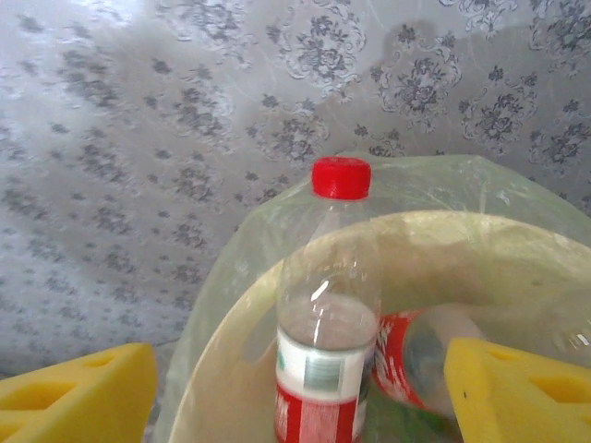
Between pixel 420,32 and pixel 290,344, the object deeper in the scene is pixel 420,32.
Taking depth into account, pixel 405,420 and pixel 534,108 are 0.29 metres apart.
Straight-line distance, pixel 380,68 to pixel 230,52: 0.12 metres.
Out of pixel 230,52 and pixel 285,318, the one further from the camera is pixel 230,52.
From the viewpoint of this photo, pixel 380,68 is 0.28 metres away.
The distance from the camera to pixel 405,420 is 0.28 metres.
